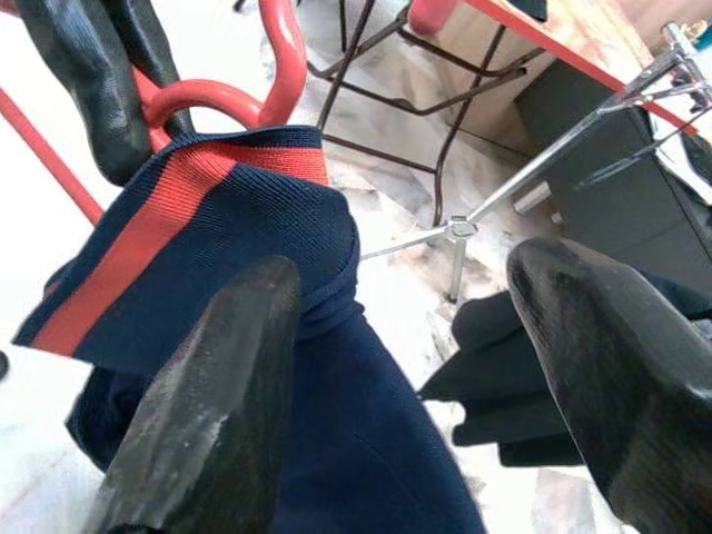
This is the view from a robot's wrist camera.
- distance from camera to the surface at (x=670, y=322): 6.2 cm.
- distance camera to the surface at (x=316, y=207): 11.8 cm.
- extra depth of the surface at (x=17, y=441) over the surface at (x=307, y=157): 61.5 cm.
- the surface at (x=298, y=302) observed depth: 9.3 cm.
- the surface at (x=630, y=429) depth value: 6.2 cm.
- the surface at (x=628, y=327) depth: 6.2 cm.
